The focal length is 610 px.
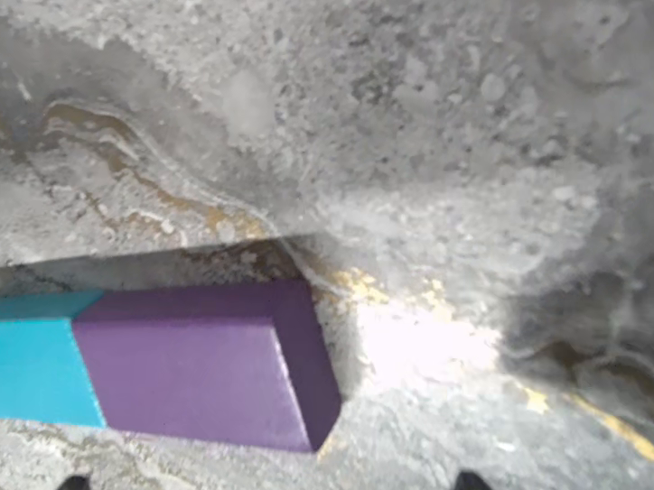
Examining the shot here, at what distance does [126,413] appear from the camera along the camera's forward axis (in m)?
0.147

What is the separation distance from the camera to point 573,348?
4.38 inches

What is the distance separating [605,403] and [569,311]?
0.054ft

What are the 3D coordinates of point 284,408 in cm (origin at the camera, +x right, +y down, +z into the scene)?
(-0.9, 2.9, 12.5)

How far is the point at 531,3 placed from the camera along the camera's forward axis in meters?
0.092

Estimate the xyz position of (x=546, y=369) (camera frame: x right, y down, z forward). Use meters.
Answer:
(0.038, 0.020, 0.115)

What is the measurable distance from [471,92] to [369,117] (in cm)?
1.9

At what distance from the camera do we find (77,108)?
0.458ft

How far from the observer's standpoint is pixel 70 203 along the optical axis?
0.153 metres

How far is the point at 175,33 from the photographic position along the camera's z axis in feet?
0.394

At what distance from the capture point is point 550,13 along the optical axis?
92 millimetres

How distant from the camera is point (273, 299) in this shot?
12.6 cm

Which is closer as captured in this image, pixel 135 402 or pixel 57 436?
pixel 135 402

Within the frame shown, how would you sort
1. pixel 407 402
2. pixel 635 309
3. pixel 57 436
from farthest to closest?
pixel 57 436
pixel 407 402
pixel 635 309

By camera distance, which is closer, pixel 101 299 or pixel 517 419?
pixel 517 419

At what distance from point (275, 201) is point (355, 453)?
5.6 cm

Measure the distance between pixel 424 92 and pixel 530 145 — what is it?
0.75 inches

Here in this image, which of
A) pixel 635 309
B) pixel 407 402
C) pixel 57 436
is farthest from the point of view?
pixel 57 436

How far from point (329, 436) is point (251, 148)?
0.064 m

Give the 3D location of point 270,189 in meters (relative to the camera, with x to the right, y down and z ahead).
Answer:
(-0.012, -0.011, 0.125)

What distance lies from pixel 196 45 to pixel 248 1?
1.5 centimetres

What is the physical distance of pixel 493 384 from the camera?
0.121 meters

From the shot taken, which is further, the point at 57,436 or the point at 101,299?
the point at 57,436
